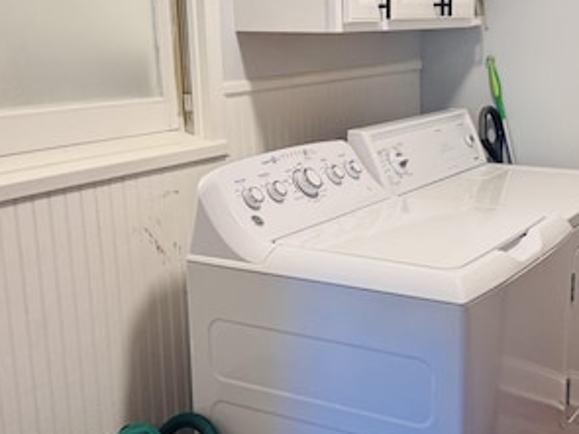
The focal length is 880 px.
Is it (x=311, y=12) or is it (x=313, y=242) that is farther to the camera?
(x=311, y=12)

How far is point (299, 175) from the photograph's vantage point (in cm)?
199

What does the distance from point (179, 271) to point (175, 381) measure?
0.88 ft

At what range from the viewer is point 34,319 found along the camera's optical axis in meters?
1.79

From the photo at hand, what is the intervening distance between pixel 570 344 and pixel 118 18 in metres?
1.33

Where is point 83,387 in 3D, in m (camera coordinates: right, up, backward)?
(-0.43, -0.36, -1.91)

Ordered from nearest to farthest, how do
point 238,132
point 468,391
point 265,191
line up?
point 468,391 → point 265,191 → point 238,132

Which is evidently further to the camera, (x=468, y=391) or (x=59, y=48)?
(x=59, y=48)

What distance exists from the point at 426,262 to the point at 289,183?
447 mm

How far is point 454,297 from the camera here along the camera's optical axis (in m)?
1.52

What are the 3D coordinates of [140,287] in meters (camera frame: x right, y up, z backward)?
(-0.33, -0.16, -2.02)

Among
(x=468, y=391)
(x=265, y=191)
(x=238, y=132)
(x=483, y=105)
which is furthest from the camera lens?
(x=483, y=105)

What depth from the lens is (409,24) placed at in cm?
234

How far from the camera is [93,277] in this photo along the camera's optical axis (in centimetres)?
190

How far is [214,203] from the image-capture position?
70.1 inches

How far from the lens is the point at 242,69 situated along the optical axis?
7.43ft

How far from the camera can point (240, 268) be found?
1.76m

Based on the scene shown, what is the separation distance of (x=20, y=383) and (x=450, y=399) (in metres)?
0.84

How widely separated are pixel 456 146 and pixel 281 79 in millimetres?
612

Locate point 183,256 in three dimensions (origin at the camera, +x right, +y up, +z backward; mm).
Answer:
(-250, -94, -2140)

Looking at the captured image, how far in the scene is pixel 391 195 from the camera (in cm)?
225

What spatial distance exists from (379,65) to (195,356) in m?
1.33
